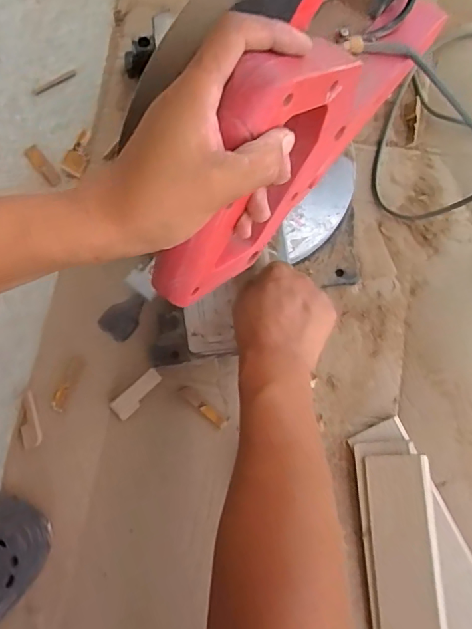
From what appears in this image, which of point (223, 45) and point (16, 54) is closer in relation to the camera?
point (223, 45)

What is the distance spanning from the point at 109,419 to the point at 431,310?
429 mm

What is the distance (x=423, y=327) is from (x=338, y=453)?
7.53 inches

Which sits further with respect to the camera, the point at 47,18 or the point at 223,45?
the point at 47,18

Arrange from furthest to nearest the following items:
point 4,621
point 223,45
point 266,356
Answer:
1. point 4,621
2. point 266,356
3. point 223,45

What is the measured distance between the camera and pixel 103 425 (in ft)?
1.952

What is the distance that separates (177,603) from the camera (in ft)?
1.784

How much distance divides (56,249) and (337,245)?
41.3 cm

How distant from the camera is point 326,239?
576 mm

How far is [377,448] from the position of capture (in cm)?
56.3

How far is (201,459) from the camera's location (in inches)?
22.92

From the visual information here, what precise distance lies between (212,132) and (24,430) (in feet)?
1.541

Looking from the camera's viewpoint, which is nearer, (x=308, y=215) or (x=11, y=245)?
(x=11, y=245)

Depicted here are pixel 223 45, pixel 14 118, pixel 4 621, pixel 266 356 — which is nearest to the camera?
pixel 223 45

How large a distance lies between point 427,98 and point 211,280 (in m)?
0.497

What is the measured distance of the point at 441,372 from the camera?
596 millimetres

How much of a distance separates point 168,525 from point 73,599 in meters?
0.137

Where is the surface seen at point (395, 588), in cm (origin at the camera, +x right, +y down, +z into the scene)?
(17.7, 30.4, 53.3)

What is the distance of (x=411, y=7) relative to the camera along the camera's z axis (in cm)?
42.6

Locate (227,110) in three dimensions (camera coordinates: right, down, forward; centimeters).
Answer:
(-0.4, -11.1, 26.0)

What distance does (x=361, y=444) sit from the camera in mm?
573

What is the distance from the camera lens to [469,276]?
61.7cm

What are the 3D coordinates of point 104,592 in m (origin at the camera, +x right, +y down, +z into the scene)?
(-0.153, 0.322, 0.557)
